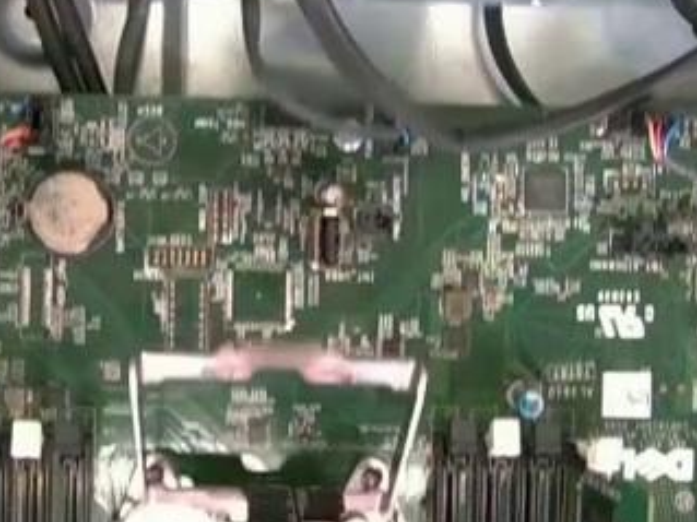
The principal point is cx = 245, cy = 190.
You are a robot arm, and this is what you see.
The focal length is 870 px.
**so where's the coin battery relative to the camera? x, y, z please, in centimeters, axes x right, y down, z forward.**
(-4.4, 0.5, 21.7)

